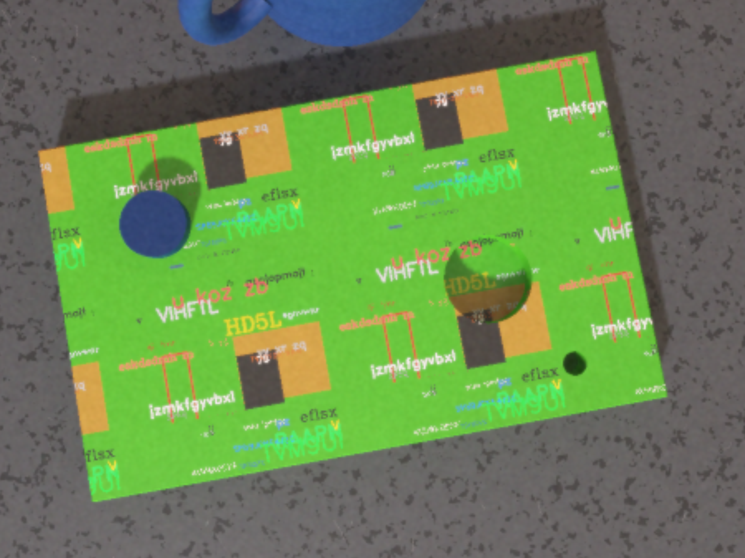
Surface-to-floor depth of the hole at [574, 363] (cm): 1.4 centimeters
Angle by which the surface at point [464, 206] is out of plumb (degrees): 90°
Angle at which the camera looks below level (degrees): 88°
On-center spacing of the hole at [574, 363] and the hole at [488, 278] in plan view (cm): 4.1 centimeters
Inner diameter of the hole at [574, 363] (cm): 0.8 centimeters
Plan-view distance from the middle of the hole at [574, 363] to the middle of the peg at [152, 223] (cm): 14.9 centimeters
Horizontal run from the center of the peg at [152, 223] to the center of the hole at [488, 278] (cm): 11.4 centimeters
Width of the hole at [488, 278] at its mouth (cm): 3.0 centimeters
